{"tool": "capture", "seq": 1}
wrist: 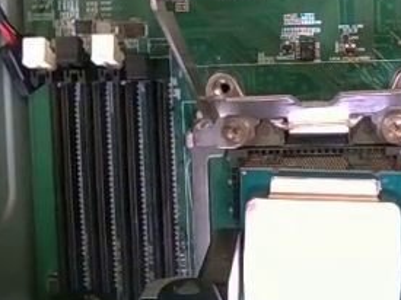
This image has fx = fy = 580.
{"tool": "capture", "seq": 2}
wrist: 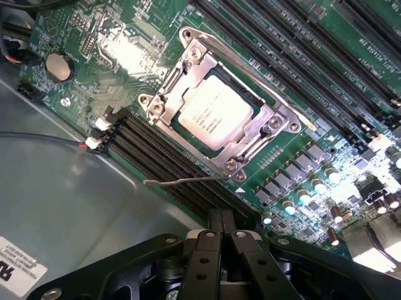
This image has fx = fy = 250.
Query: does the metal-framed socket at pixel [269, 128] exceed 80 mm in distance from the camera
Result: yes
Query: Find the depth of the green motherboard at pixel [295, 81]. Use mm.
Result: 155
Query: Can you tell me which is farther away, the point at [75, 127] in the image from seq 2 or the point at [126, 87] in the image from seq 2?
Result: point at [75, 127] in the image from seq 2
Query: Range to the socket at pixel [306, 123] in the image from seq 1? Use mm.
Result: 164
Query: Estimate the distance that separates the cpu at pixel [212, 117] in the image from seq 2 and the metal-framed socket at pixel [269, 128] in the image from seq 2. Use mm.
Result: 40
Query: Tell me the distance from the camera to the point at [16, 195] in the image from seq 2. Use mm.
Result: 147
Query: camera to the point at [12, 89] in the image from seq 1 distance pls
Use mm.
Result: 185
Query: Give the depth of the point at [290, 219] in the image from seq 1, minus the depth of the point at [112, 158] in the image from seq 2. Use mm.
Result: -70
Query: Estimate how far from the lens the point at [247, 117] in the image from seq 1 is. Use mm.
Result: 169
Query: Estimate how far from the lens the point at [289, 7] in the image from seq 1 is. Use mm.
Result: 166
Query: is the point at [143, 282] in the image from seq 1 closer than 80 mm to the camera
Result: no
